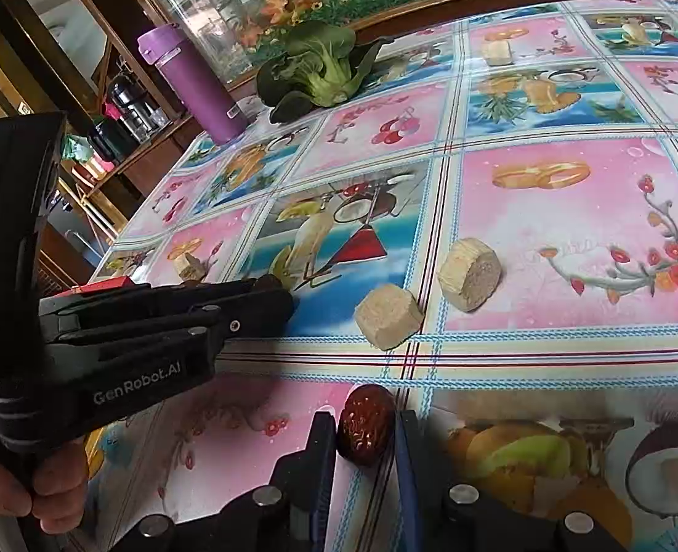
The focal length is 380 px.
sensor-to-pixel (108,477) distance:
18 cm.
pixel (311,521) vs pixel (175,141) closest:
Pixel (311,521).
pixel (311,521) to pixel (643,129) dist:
26 cm.
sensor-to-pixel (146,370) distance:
10 cm.
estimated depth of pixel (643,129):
16 cm.
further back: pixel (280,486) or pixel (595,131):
Pixel (595,131).
